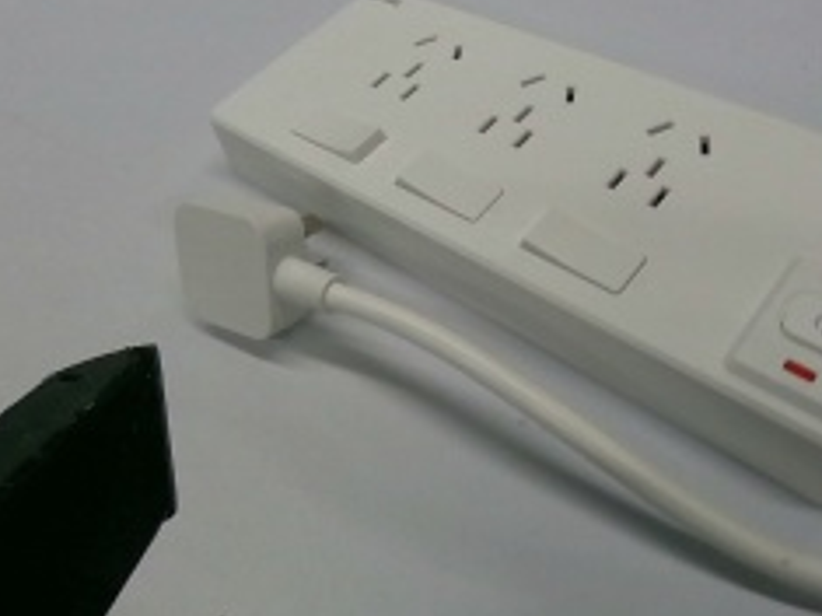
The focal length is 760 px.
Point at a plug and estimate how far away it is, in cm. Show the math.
Pixel: (239, 239)
Endpoints: (243, 201), (243, 334)
Size in the image = 334 − 201 = 133 px
Physical size ≈ 3.7 cm
Depth = focal length × physical size / size in the image = 760 × 3.7 / 133 = 21.1 cm
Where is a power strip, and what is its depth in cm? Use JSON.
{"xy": [718, 253], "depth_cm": 18.6}
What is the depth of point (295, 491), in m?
0.192
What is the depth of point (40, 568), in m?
0.066
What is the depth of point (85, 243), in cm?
25.7
